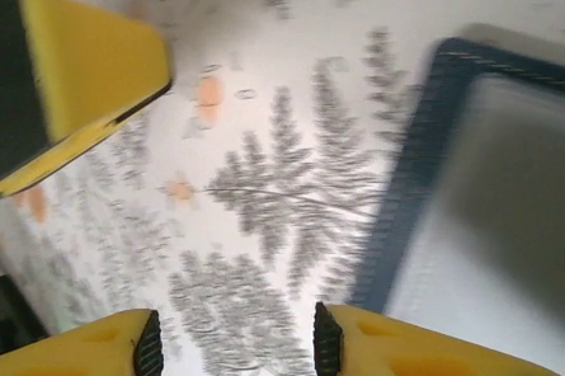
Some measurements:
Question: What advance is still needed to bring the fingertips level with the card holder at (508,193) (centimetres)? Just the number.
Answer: 2.7

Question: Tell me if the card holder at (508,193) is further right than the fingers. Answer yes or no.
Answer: yes

